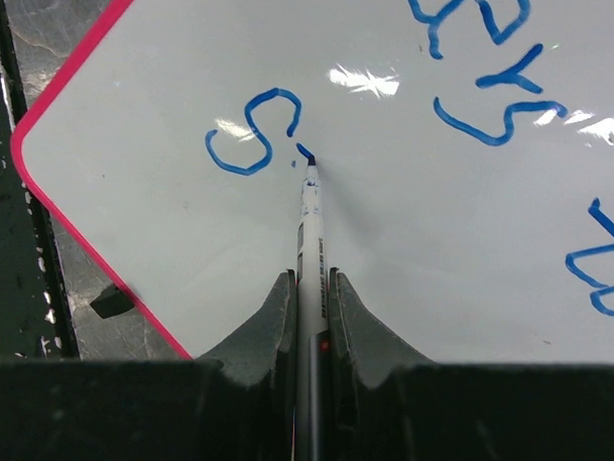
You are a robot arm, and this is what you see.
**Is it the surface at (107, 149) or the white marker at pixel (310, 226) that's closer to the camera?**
The white marker at pixel (310, 226)

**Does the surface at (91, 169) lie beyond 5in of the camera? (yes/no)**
Yes

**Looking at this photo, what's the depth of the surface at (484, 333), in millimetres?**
Around 194mm

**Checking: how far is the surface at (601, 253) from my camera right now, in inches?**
Around 6.3in

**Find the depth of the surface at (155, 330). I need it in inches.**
Around 11.4in

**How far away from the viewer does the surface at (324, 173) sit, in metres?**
Around 0.183m

